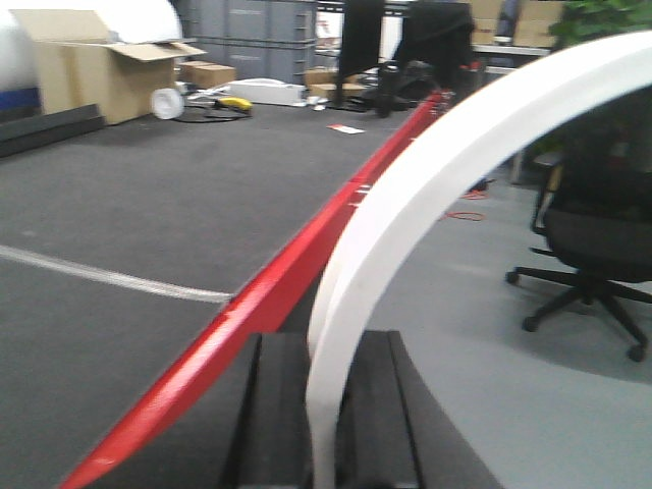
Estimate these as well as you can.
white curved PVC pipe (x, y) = (x=428, y=173)
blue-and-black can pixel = blue-and-black can not found
